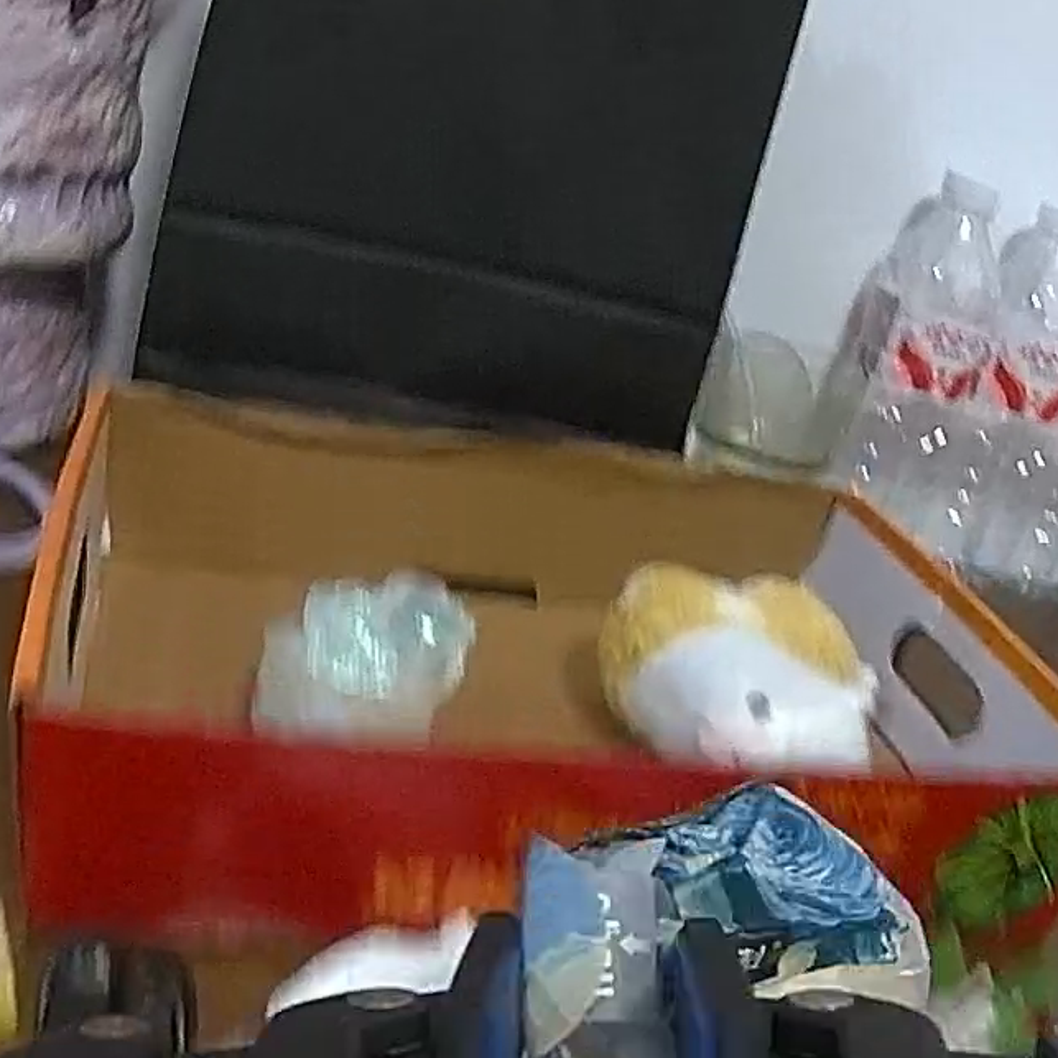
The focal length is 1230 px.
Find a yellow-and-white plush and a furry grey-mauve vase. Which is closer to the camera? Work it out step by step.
Yellow-and-white plush: pixel (752, 677), depth ≈ 39.5 cm
Furry grey-mauve vase: pixel (12, 112), depth ≈ 45.1 cm
Depths: 39.5 < 45.1
Closer: yellow-and-white plush
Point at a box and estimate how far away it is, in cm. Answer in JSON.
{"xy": [194, 522], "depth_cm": 47.4}
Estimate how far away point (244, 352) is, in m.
0.528
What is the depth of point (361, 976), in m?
0.264
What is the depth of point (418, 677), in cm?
36.6
